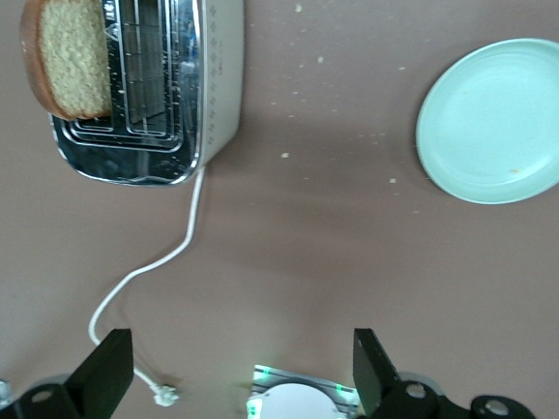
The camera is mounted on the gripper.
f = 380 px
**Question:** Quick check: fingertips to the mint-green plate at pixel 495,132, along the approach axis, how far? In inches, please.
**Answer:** 12.4

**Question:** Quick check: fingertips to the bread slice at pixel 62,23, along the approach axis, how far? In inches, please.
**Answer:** 5.9

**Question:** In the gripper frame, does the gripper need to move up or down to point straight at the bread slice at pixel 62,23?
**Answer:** up

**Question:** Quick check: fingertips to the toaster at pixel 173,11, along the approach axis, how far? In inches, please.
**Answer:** 6.2

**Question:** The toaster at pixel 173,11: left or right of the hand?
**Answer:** left

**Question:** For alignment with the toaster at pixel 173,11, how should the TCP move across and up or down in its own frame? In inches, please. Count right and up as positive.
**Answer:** [-2.6, 7.8]

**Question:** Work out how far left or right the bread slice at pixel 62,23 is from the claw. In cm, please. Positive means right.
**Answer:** -15.5

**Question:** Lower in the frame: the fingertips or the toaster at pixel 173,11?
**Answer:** the fingertips

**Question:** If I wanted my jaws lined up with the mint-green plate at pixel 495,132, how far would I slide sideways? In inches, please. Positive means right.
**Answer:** 11.6

